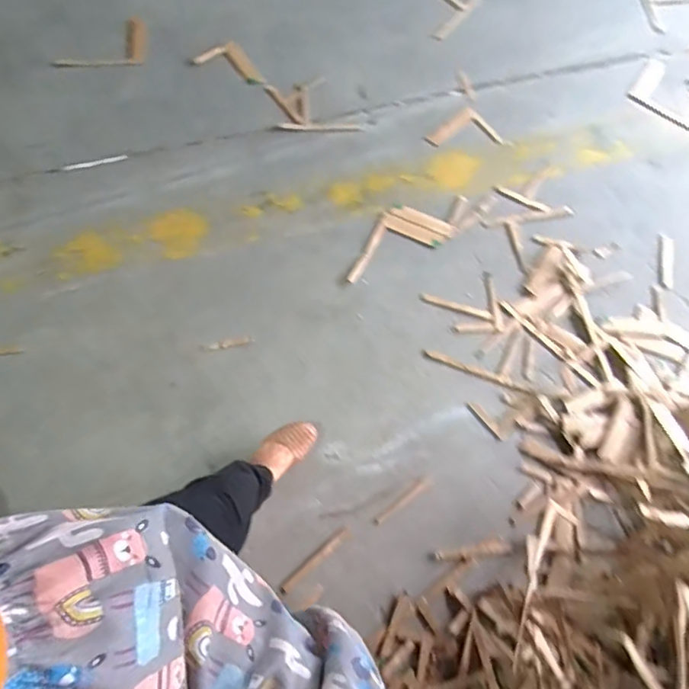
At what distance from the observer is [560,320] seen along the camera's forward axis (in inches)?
52.85

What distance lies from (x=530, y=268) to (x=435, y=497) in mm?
619

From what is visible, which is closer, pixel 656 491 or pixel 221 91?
pixel 656 491

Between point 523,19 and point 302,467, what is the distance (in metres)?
1.431

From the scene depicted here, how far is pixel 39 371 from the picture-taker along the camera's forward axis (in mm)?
1237

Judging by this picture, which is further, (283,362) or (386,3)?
(386,3)

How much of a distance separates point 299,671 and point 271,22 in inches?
69.33

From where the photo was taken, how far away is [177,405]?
1242 mm

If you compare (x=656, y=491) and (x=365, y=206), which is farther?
(x=365, y=206)

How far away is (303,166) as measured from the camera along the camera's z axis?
144.0 centimetres

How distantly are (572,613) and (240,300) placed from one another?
99.5cm

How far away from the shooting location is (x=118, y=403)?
4.049 feet

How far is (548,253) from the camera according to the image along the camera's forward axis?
1.397 m

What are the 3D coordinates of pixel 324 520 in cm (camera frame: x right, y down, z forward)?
(-4.4, 38.5, 119.8)

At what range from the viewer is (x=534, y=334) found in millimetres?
1334

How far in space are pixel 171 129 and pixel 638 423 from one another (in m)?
1.367

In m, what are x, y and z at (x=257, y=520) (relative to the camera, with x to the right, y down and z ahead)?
(-0.187, 0.376, 1.177)

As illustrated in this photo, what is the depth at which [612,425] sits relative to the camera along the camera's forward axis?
1252mm

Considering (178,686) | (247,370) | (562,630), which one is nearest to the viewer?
(178,686)

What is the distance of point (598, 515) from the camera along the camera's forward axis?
1.190 m

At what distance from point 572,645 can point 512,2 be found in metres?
1.683

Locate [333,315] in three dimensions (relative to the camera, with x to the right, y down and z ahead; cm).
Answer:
(-2.7, -7.1, 132.5)

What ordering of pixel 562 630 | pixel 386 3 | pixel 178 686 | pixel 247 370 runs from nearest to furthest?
pixel 178 686 < pixel 562 630 < pixel 247 370 < pixel 386 3
